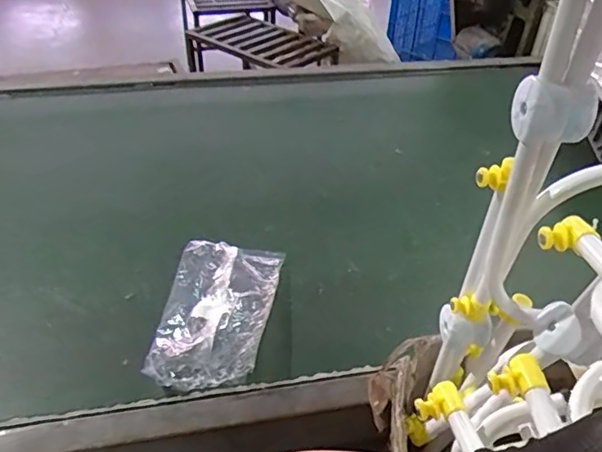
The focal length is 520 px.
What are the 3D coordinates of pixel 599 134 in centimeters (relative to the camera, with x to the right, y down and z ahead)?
(72.6, -22.2, 127.0)

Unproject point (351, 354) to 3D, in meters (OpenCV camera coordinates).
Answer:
(0.077, 0.197, 0.799)

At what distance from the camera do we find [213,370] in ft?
2.480

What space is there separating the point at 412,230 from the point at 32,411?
704 millimetres

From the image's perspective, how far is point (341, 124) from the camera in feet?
5.717

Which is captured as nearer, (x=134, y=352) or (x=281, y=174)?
(x=134, y=352)

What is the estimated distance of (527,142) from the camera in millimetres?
390

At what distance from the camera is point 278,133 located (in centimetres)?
173.2

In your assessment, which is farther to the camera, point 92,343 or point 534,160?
point 92,343

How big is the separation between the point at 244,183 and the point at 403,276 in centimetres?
96.0

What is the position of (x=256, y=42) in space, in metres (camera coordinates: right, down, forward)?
(-0.183, -0.751, 2.143)

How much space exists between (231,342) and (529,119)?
1.742 feet

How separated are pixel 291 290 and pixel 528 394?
56.1 centimetres

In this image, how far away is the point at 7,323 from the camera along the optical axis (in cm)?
79.7

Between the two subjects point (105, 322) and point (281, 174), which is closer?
point (105, 322)

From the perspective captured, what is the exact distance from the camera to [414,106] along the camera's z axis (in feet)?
5.588

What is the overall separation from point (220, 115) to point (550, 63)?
4.313 feet

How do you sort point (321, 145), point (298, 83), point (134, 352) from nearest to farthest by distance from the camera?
point (134, 352) → point (298, 83) → point (321, 145)

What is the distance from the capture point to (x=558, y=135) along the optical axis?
37.5cm

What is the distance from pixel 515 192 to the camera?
0.419 meters

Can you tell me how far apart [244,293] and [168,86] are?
0.794 m

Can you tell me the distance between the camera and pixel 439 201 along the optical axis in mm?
1057

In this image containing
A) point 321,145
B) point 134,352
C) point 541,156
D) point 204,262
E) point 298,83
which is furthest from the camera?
point 321,145
